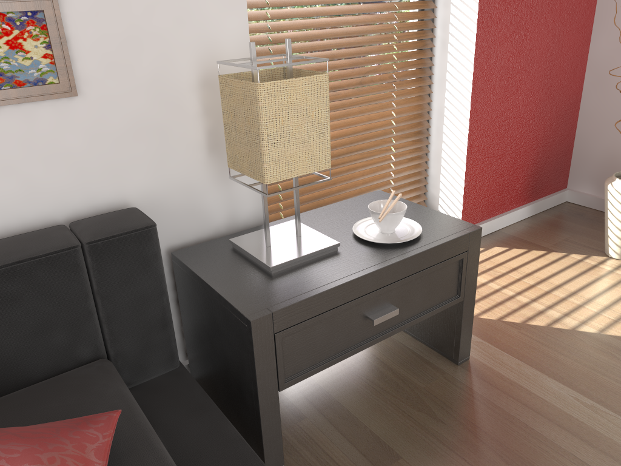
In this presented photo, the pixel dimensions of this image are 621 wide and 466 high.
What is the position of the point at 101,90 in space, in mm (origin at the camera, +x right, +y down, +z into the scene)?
(-457, -312, 1175)

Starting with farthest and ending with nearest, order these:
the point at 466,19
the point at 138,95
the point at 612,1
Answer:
the point at 612,1 > the point at 466,19 > the point at 138,95

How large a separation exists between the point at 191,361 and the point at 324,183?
33.3 inches

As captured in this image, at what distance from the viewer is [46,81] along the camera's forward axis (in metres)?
1.11

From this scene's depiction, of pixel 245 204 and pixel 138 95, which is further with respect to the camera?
pixel 245 204

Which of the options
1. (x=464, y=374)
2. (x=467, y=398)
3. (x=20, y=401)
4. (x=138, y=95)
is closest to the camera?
(x=20, y=401)

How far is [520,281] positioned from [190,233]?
1.24 metres

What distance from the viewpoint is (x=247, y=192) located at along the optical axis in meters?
1.48

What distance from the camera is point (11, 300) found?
3.35 feet

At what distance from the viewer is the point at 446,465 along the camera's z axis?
1.23 meters

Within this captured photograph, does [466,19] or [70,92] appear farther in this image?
[466,19]

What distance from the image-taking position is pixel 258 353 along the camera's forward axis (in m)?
1.08

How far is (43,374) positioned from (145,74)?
0.68 metres

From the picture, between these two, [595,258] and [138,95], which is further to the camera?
[595,258]

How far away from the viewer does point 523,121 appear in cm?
230

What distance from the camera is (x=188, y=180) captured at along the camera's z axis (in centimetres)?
136

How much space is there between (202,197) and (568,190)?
2.02 meters

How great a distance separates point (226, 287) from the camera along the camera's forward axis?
3.83ft

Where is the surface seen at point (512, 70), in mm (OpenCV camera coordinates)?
(806, -651, 2149)

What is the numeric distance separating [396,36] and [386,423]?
1366 millimetres

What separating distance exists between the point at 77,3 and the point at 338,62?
97cm

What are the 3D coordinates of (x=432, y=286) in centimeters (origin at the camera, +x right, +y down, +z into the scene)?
(31, 14, 137)

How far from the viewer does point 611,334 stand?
1.66 m
